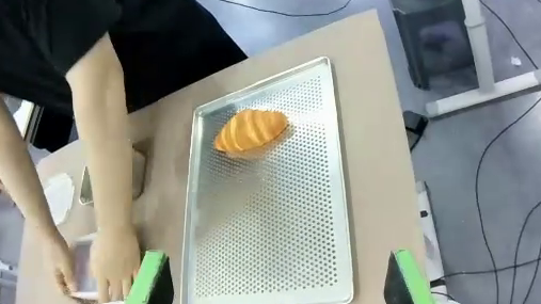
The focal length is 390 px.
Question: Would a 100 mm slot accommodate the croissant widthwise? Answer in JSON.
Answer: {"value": true}

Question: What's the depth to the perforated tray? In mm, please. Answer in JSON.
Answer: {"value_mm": 578}

